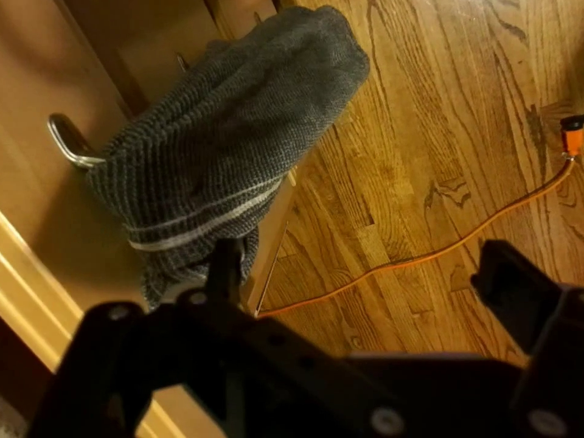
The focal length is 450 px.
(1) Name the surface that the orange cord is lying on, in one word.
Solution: Floor
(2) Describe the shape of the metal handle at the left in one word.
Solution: Curved
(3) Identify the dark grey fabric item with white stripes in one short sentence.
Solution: It is a towel.
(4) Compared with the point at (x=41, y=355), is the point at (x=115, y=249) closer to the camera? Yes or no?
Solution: No
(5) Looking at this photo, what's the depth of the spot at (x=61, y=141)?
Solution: 21cm
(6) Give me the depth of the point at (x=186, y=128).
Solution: 23cm
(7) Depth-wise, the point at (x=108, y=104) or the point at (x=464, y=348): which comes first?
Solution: The point at (x=108, y=104)
